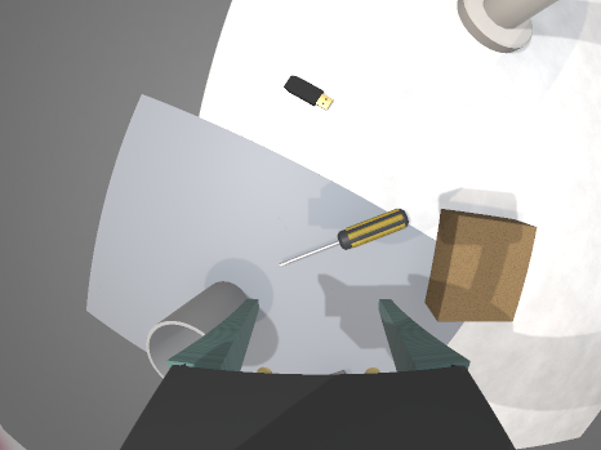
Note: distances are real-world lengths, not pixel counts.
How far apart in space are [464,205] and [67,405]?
2.945 meters

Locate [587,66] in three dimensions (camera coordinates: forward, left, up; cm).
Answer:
(21.3, -36.6, 22.4)

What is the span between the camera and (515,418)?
1.027 feet

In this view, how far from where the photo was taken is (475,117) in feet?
0.826

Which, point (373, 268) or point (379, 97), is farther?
point (373, 268)

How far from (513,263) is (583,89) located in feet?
0.866

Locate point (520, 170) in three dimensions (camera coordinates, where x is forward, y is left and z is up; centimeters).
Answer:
(25.5, -23.7, 6.5)

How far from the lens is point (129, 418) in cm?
150.0

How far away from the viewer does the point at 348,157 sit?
0.897 ft

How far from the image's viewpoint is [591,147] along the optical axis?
0.768 ft

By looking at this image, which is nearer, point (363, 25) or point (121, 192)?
point (363, 25)

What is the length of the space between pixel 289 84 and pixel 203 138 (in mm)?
101

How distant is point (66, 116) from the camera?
114.8 centimetres

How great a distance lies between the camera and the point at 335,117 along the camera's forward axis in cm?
26.7

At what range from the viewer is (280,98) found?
269mm

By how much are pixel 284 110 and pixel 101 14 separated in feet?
5.393
